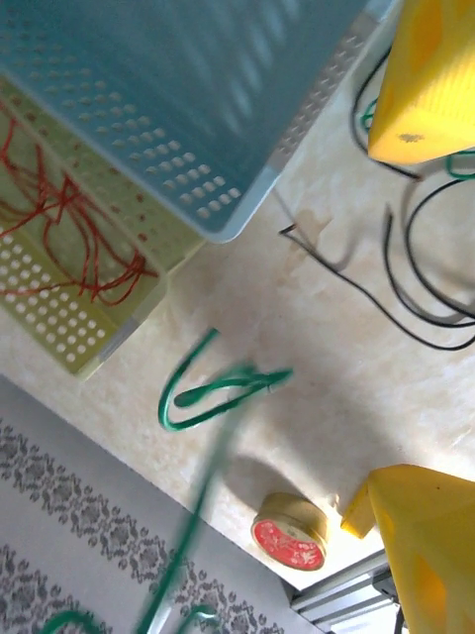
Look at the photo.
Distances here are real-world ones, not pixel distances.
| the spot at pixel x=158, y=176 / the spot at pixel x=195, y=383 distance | 26.7 centimeters. |
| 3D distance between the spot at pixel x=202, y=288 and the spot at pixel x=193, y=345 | 7.6 centimeters. |
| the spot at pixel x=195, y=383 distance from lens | 46.4 centimeters. |
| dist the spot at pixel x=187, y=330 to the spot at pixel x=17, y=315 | 17.9 centimeters. |
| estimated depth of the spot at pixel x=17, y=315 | 40.8 centimeters. |
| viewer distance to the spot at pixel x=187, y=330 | 42.5 centimeters. |
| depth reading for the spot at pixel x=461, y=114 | 7.4 centimeters. |
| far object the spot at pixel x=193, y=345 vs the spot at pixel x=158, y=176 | The spot at pixel x=193, y=345. |
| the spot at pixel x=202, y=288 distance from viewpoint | 38.8 centimeters. |
